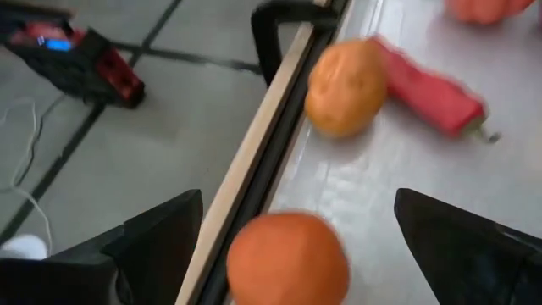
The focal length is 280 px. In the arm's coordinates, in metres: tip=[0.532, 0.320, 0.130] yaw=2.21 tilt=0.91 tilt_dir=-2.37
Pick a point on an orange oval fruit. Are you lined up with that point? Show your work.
Orange oval fruit: at (347, 85)
Spot straight below the gripper: (308, 240)
Error right in the image ≈ 0.038 m
Error up in the image ≈ 0.118 m
Image right, in the arm's axes = (cos(yaw), sin(yaw)) = (cos(2.21), sin(2.21)) = (-0.597, 0.803)
Image up, in the arm's axes = (-sin(yaw), cos(yaw)) = (-0.803, -0.597)
Move = error right · image right + error up · image up = 0.038 · (-0.597, 0.803) + 0.118 · (-0.803, -0.597) = (-0.117, -0.040) m
New position = tip + move = (0.532, 0.320) + (-0.117, -0.040) = (0.415, 0.280) m
Distance to move = √((-0.117)² + (-0.040)²) = 0.124 m
Lined up (within 0.02 m)? 0.124 ≥ 0.02, so no
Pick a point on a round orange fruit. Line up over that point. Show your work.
Round orange fruit: at (288, 260)
Spot straight below the gripper: (308, 240)
Error right in the image ≈ -0.012 m
Error up in the image ≈ -0.011 m
Image right, in the arm's axes = (cos(yaw), sin(yaw)) = (cos(2.21), sin(2.21)) = (-0.597, 0.803)
Image up, in the arm's axes = (-sin(yaw), cos(yaw)) = (-0.803, -0.597)
Move = error right · image right + error up · image up = -0.012 · (-0.597, 0.803) + (-0.011) · (-0.803, -0.597) = (0.016, -0.003) m
New position = tip + move = (0.532, 0.320) + (0.016, -0.003) = (0.548, 0.317) m
Distance to move = √(0.016² + (-0.003)²) = 0.016 m
Already lined up (within 0.02 m)? 0.016 < 0.02, so yes
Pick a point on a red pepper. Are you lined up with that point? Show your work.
Red pepper: at (430, 95)
Spot straight below the gripper: (308, 240)
Error right in the image ≈ 0.107 m
Error up in the image ≈ 0.119 m
Image right, in the arm's axes = (cos(yaw), sin(yaw)) = (cos(2.21), sin(2.21)) = (-0.597, 0.803)
Image up, in the arm's axes = (-sin(yaw), cos(yaw)) = (-0.803, -0.597)
Move = error right · image right + error up · image up = 0.107 · (-0.597, 0.803) + 0.119 · (-0.803, -0.597) = (-0.159, 0.015) m
New position = tip + move = (0.532, 0.320) + (-0.159, 0.015) = (0.373, 0.335) m
Distance to move = √((-0.159)² + 0.015²) = 0.160 m
Lined up (within 0.02 m)? 0.160 ≥ 0.02, so no
